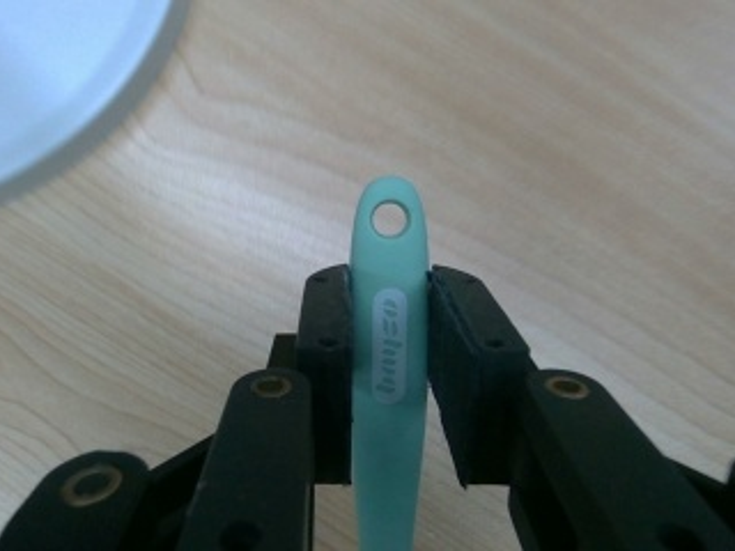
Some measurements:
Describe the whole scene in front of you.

My two black gripper fingers are closed around a mint-green handle with a hole near its end and a pale label on it. Beneath it is a light wood-grain surface. Part of a round, whitish-blue object shows in the top left corner.

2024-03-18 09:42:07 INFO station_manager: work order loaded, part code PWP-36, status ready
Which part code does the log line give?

The part code in the log line is PWP-36.

What distance is the mint-green utensil handle located at (x=389, y=345) from the camera at, in inches?

4.1

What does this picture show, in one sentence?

It shows a black gripper holding a mint-green handle above a pale wood-grain surface, with the edge of a round pale object in one corner.

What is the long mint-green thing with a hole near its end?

A utensil handle

